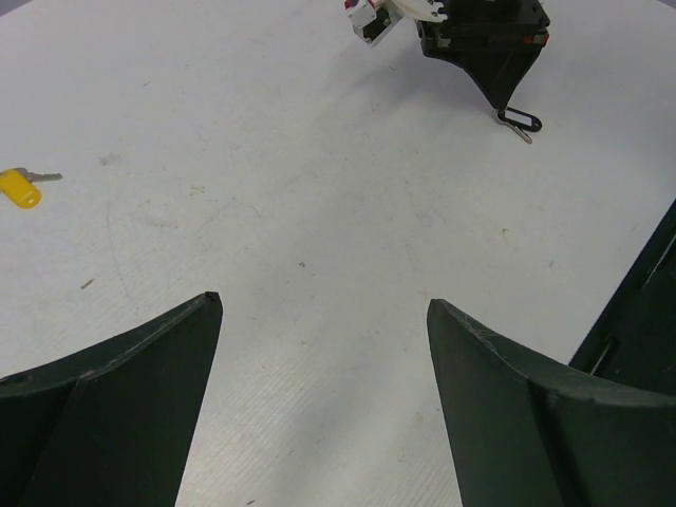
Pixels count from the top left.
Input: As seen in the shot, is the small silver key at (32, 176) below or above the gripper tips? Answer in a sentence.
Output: In the shot, the small silver key at (32, 176) is above the gripper tips.
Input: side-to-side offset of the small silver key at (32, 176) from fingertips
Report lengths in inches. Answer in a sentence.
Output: To line the gripper up with the small silver key at (32, 176), it needs to move 11.4 inches to the left.
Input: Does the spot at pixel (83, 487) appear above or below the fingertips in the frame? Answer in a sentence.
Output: In the frame, the spot at pixel (83, 487) is below the fingertips.
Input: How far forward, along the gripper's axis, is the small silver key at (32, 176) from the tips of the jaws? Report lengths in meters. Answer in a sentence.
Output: The along-axis distance from the fingertips to the small silver key at (32, 176) works out to 0.223 meters.
